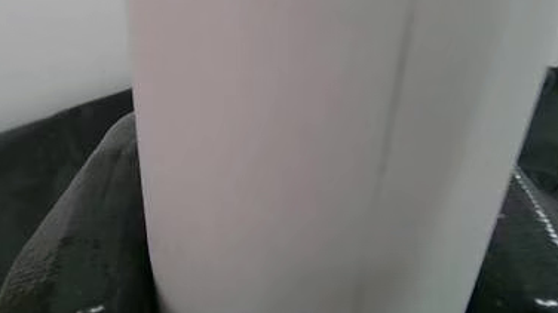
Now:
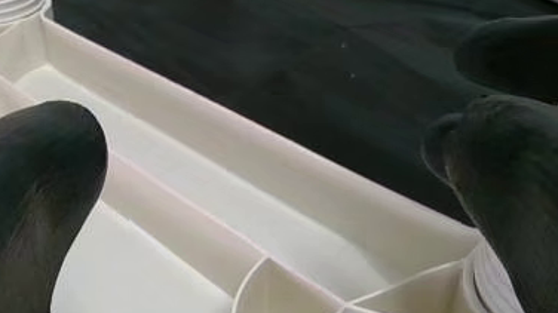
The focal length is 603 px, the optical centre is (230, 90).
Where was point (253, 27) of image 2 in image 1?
hidden
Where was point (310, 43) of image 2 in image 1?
out of view
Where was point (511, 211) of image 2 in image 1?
on the gripper
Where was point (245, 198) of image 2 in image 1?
out of view
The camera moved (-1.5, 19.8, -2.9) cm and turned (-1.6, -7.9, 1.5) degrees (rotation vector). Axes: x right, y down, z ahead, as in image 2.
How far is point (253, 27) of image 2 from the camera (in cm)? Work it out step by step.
In image 1: hidden, so can't triangulate
Estimated depth ~ 46.8 cm
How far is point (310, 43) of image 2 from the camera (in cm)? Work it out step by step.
In image 1: out of view, so can't triangulate
Estimated depth ~ 44.1 cm
